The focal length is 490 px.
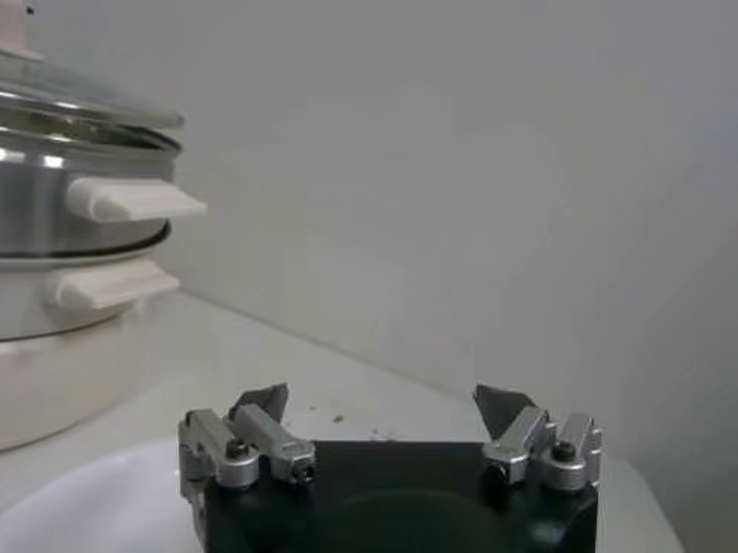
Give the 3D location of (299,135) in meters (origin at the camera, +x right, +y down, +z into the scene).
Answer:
(-0.087, -0.176, 0.617)

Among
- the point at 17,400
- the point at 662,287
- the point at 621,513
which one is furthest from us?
the point at 662,287

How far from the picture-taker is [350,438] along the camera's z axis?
0.473 metres

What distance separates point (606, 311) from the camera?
57.8 centimetres

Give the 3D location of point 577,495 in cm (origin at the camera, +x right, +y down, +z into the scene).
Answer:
(6.2, 6.5, 14.7)

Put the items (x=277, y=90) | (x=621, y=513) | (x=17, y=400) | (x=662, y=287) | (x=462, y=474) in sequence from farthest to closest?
(x=277, y=90), (x=662, y=287), (x=621, y=513), (x=17, y=400), (x=462, y=474)

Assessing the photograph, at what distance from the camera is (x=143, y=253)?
1.220 feet

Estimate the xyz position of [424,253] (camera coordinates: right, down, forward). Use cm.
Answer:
(6.8, -2.9, 61.0)

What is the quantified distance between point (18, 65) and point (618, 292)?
59.9 centimetres

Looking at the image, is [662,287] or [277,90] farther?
[277,90]

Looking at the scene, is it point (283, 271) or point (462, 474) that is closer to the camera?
point (462, 474)

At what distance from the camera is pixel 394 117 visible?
1.923 feet

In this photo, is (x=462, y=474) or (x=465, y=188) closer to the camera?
(x=462, y=474)

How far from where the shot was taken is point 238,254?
66.6 cm

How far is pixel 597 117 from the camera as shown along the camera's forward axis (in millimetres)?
539

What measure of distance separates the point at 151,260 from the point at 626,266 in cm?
49.8

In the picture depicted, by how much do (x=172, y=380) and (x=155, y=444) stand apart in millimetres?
142

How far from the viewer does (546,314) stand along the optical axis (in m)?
0.593

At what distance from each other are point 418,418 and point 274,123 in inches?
15.74

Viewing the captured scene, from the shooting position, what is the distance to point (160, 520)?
1.019 feet

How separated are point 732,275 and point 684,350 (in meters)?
0.097

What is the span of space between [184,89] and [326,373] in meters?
0.414

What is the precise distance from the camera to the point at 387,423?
0.524 metres
